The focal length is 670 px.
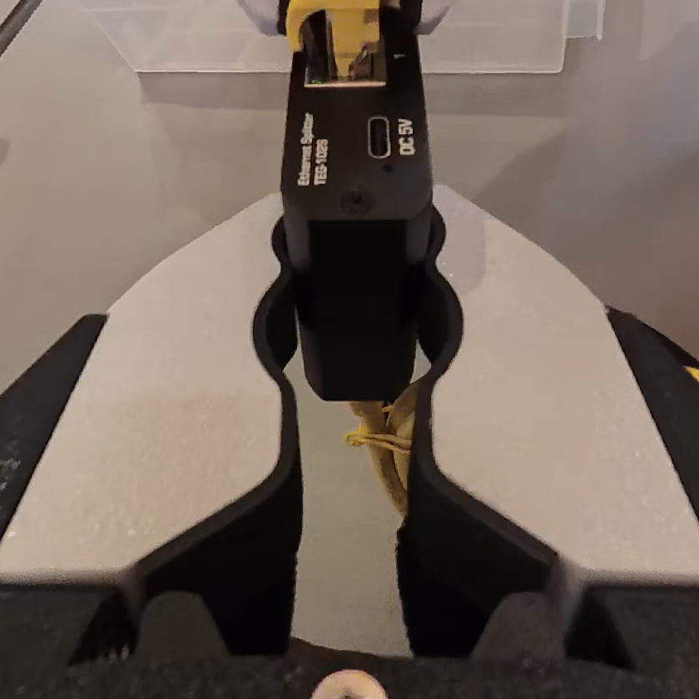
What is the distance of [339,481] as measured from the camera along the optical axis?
0.256m

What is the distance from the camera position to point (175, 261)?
0.340 feet

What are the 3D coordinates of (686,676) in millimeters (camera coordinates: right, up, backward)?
(28, -26, -59)

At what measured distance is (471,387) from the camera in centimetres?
8.3

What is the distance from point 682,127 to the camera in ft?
0.948

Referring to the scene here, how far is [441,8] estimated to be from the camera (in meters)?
0.098

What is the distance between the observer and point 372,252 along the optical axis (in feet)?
0.307

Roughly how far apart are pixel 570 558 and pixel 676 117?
0.952 ft

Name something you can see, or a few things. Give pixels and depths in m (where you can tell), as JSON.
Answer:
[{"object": "small black switch", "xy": [357, 151], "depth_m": 0.093}, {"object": "clear plastic bin", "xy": [158, 4]}, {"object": "yellow ethernet plug", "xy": [339, 4], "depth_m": 0.092}]

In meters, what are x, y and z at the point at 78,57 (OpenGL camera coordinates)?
(-0.185, 0.202, -0.435)

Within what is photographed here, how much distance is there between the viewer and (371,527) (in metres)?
0.246

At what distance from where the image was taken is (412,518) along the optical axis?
0.082m
